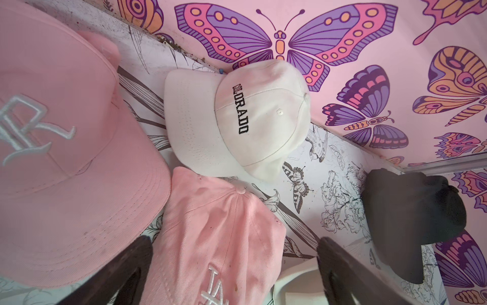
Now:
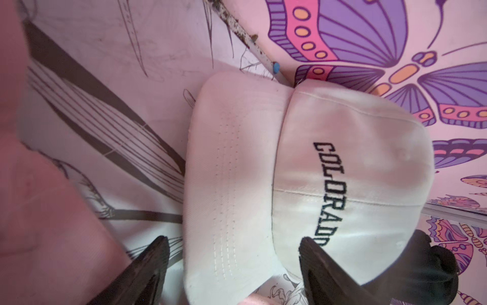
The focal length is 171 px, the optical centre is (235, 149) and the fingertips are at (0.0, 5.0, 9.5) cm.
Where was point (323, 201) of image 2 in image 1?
[235, 105]
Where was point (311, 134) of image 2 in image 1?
[231, 84]
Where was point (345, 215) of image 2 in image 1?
[246, 106]
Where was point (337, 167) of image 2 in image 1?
[240, 88]
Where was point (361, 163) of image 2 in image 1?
[251, 82]
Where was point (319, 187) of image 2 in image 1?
[232, 99]
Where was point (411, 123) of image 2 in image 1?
[277, 62]
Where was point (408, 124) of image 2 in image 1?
[276, 62]
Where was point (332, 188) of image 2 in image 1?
[237, 97]
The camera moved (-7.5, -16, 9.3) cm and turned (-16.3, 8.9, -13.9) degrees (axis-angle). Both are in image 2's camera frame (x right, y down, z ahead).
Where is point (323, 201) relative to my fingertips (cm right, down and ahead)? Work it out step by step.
In image 1: (235, 105)
Lens distortion: small
Without the rotation = (235, 105) rotated by (16.3, -8.9, 13.9) degrees = (225, 45)
Parallax in y = 45 - 201 = -156 px
Pixels from centre = 45 - 149 = -104 px
Depth = (focal length * move down - pixels from centre * move ahead) / parallax = (171 * (-16) - (-104) * 9.3) / (-156) = (-2736 - (-967.2)) / (-156) = -1768.8 / (-156) = 11.3 cm
Right of the camera: about 5.9 cm
Down from the camera: about 3.2 cm
From the fingertips = (right, down, depth) - fingertips = (5.9, 3.2, 11.3) - (0.0, 5.0, 9.5) = (5.9, -1.8, 1.8) cm
Would closing now pinch that exact spot? no
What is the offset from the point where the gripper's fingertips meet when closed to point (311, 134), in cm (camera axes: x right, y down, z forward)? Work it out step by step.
In image 1: (231, 84)
Lens distortion: small
Without the rotation = (231, 84) rotated by (16.3, -8.9, 13.9) degrees = (227, 17)
Parallax in y = 17 - 134 = -117 px
Pixels from centre = 17 - 149 = -132 px
Depth = (focal length * move down - pixels from centre * move ahead) / parallax = (171 * (-16) - (-132) * 9.3) / (-117) = (-2736 - (-1227.6)) / (-117) = -1508.4 / (-117) = 12.9 cm
Right of the camera = (x - centre x) * depth / focal length = (311 - 235) * 12.9 / 171 = 5.7 cm
Down from the camera = (y - centre y) * depth / focal length = (134 - 149) * 12.9 / 171 = -1.1 cm
From the fingertips = (right, down, depth) - fingertips = (5.7, -1.1, 12.9) - (0.0, 5.0, 9.5) = (5.7, -6.1, 3.4) cm
Would closing now pinch that exact spot? no
